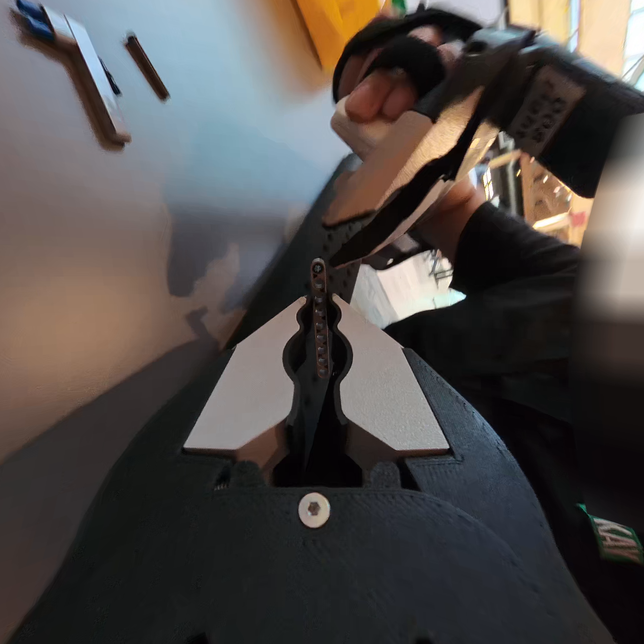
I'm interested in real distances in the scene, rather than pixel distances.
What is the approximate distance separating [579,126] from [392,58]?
116 mm

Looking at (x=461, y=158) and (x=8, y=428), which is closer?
(x=8, y=428)

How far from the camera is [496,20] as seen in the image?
2700 millimetres

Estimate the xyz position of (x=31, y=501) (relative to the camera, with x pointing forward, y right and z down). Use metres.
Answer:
(0.096, -0.103, 0.064)

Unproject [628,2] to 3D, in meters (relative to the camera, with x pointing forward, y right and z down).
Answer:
(3.804, 4.310, -4.494)

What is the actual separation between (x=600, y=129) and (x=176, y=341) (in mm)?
260

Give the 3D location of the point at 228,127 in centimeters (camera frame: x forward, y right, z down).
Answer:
(22.1, -7.6, -15.8)

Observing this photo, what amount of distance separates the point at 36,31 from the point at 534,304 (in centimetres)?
42.0

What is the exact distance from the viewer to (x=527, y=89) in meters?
0.17

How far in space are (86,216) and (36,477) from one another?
0.11 metres

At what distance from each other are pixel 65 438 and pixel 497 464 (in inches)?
5.85

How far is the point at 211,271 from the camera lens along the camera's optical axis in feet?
0.59

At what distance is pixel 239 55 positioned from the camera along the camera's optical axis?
9.91 inches

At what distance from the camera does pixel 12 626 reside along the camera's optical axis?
0.287 feet

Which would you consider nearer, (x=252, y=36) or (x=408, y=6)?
(x=252, y=36)

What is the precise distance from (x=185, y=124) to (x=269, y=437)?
217 mm

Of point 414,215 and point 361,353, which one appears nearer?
point 361,353

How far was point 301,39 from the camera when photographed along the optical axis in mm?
383

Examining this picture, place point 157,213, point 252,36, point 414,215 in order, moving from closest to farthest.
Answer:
point 157,213
point 414,215
point 252,36

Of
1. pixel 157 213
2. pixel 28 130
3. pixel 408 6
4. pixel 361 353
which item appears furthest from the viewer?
pixel 408 6

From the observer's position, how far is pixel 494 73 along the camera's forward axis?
135mm

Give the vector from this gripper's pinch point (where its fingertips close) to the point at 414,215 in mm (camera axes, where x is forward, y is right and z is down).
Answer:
(25, 61, -56)

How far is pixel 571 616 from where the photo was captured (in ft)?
0.14

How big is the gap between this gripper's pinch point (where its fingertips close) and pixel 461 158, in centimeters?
12.8

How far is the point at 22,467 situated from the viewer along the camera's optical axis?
0.10m

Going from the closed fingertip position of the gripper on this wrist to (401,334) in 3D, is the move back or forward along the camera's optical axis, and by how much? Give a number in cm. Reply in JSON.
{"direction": "forward", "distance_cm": 19.6}

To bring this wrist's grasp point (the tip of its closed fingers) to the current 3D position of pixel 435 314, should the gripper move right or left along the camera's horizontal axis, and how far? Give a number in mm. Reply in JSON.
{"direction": "right", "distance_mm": 149}
